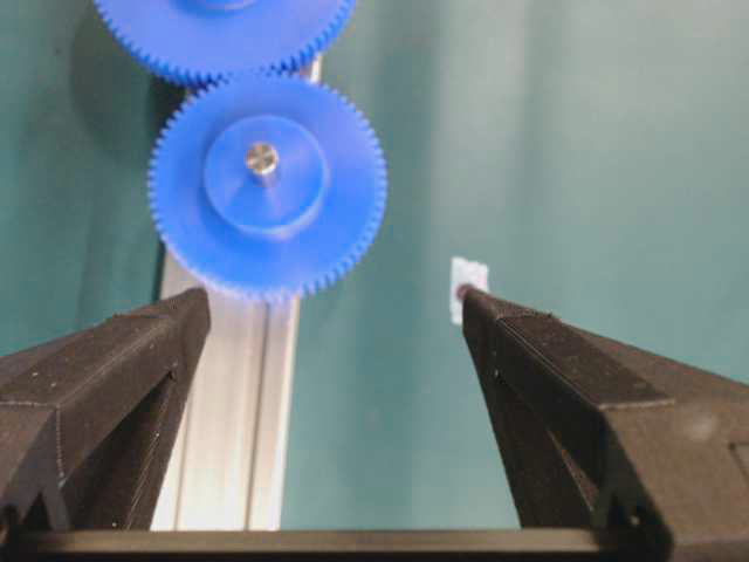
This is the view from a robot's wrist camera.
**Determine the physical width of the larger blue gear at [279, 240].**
98 millimetres

